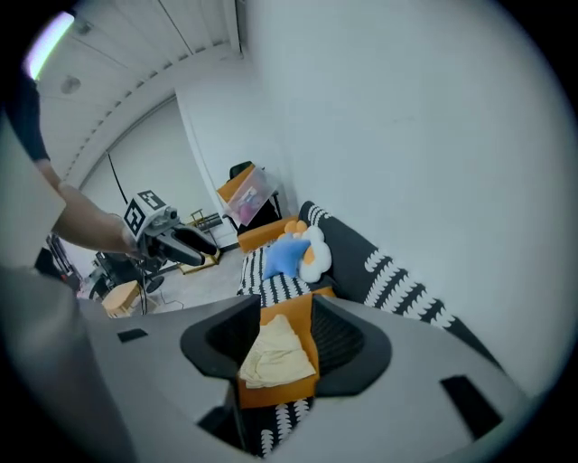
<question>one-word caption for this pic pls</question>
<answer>Gripper</answer>
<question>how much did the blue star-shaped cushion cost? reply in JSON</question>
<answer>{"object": "blue star-shaped cushion", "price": null, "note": "can't tell the price from the photo"}</answer>
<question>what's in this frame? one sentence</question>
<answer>A wide-angle gripper view of a black and white patterned sofa with cushions and a pale cream cloth, with a person's arm and a second handheld gripper on the left.</answer>
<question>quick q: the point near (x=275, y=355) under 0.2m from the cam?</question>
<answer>nope</answer>
